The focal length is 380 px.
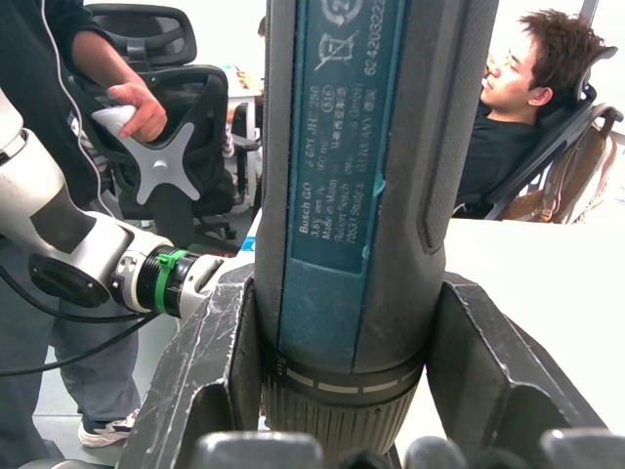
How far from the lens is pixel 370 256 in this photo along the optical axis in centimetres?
6.2

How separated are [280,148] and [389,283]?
0.03m

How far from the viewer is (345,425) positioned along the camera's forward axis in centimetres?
7.8

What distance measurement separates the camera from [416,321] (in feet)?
0.23

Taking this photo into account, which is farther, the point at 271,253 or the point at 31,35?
the point at 31,35

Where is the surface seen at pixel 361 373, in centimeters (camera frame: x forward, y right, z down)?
(7.2, 1.0, 2.7)

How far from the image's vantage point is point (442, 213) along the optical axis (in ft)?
0.21

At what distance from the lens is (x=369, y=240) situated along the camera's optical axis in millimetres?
61

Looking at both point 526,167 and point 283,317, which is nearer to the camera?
point 283,317

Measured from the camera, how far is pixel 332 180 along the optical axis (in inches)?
2.34

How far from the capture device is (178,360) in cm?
6.1

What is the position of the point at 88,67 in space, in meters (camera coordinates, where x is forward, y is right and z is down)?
(0.678, -0.397, -0.293)

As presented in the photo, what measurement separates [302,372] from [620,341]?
0.42 meters

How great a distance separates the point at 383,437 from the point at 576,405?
0.04 metres

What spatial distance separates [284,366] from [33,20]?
2.274 feet

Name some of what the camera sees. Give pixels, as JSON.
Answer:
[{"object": "table", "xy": [527, 293]}]

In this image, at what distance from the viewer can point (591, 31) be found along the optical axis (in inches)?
33.96
